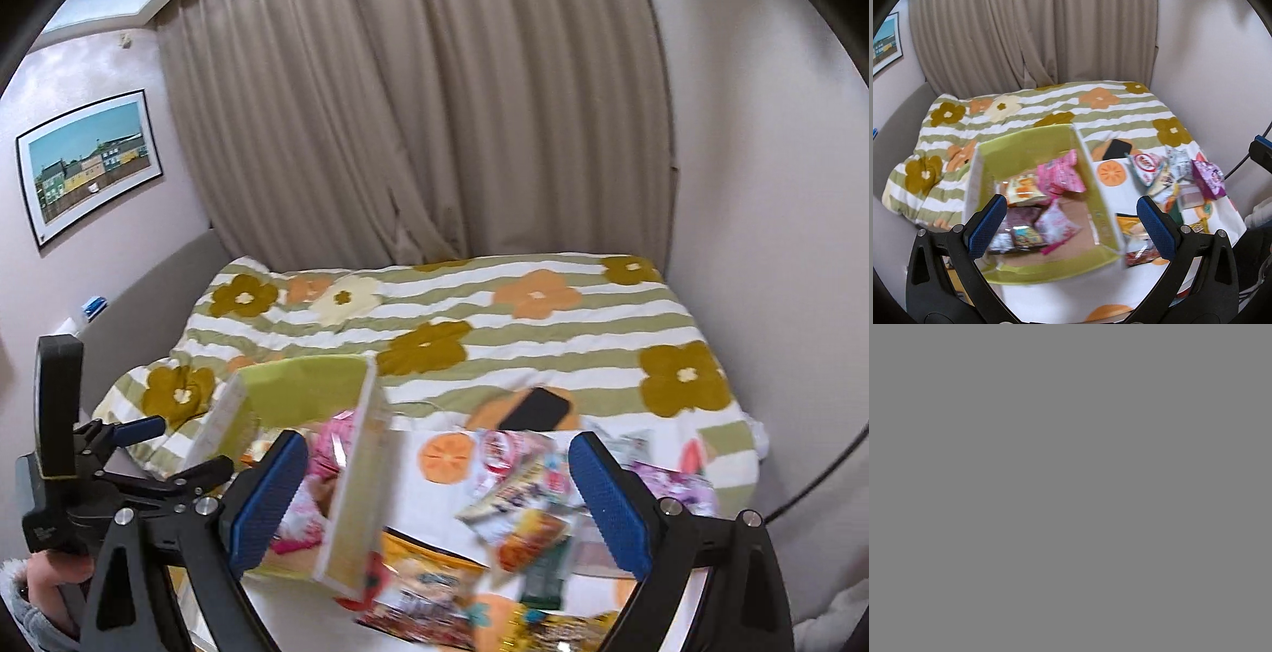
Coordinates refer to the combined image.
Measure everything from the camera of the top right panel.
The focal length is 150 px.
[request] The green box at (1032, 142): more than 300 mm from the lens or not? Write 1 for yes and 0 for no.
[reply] 1
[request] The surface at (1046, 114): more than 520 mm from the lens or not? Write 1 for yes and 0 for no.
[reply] 1
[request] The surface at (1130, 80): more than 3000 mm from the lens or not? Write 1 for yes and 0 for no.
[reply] 0
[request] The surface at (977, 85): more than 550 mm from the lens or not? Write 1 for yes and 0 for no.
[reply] 1
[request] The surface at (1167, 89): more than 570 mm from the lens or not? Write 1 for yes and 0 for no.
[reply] 1
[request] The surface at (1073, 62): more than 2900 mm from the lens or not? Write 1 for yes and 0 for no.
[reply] 0
